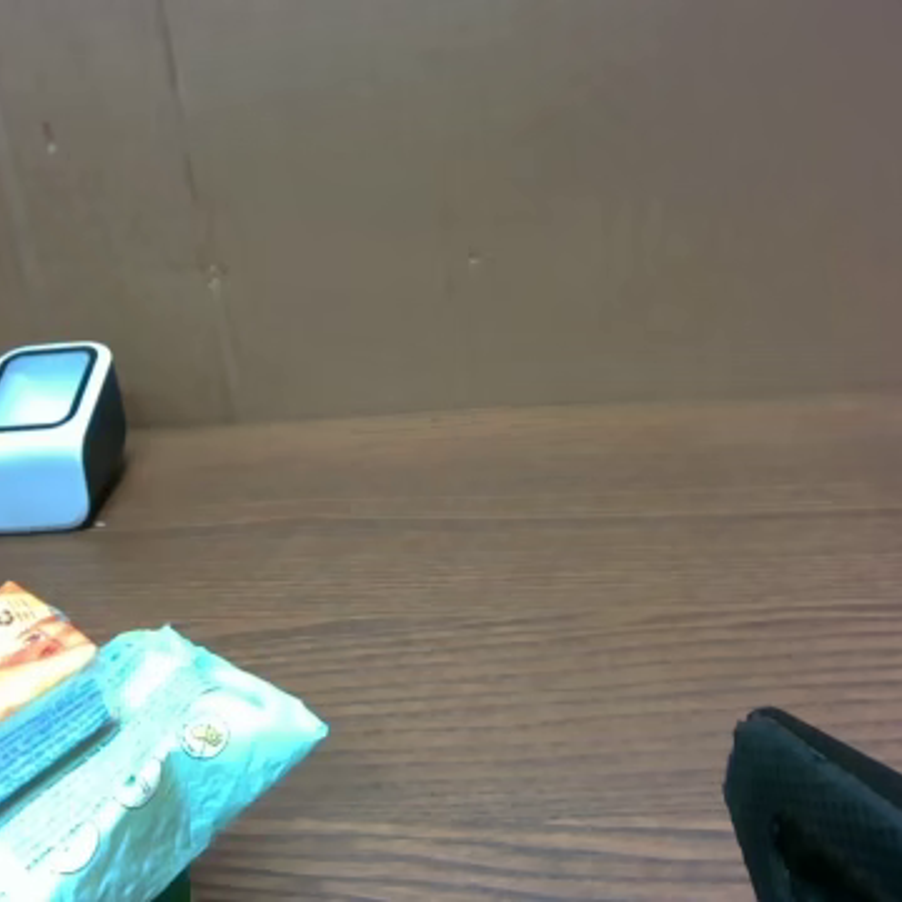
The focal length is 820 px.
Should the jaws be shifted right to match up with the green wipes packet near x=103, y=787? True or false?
false
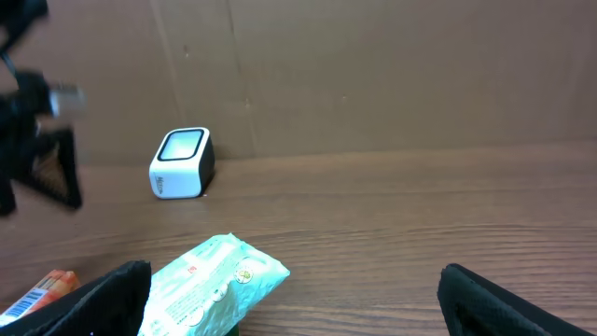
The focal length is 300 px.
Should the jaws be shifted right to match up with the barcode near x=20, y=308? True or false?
false
